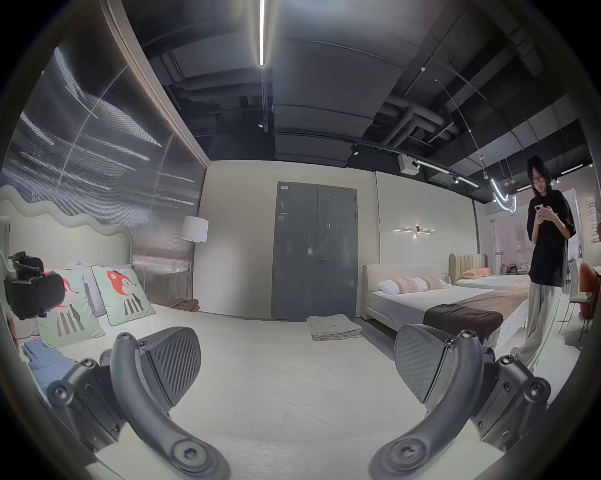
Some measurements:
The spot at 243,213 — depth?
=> 2.87 m
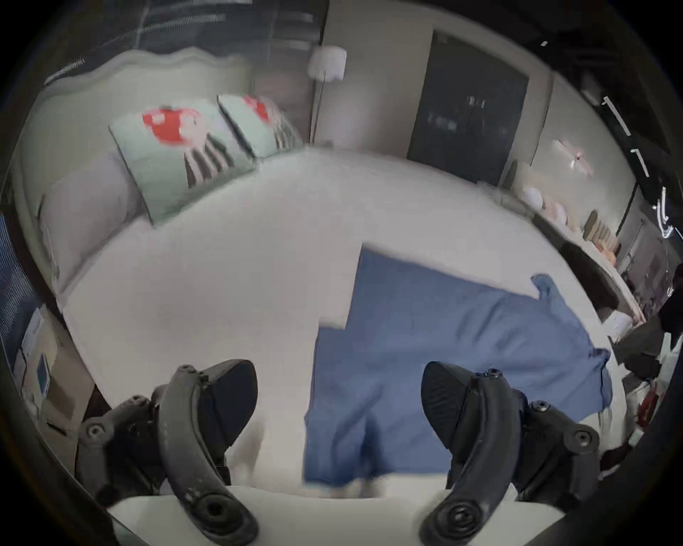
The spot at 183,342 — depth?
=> 0.19 m
